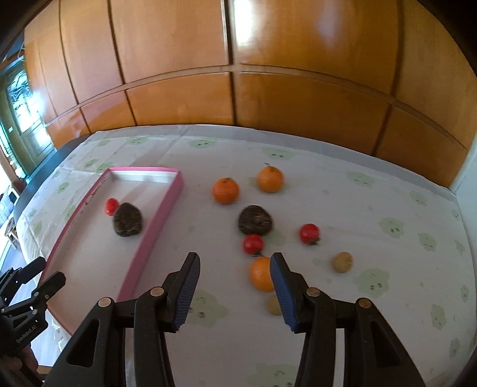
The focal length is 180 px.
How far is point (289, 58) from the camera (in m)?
0.282
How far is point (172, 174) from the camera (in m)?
0.292
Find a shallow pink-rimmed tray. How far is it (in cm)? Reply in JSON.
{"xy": [101, 263], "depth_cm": 21.0}
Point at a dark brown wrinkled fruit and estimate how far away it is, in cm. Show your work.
Location: (254, 219)
Endpoints: (238, 219), (272, 221)
Apparent size = √((272 − 238)² + (221 − 219)²) = 34 px
Physical size ≈ 4.4 cm
Depth = focal length × physical size ÷ apparent size = 180 × 4.4 ÷ 34 = 23.3 cm
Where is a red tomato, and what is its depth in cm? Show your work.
Location: (252, 242)
Endpoints: (253, 234), (253, 255)
Apparent size = 255 − 234 = 21 px
Physical size ≈ 2.5 cm
Depth = focal length × physical size ÷ apparent size = 180 × 2.5 ÷ 21 = 21.4 cm
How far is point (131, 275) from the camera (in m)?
0.184
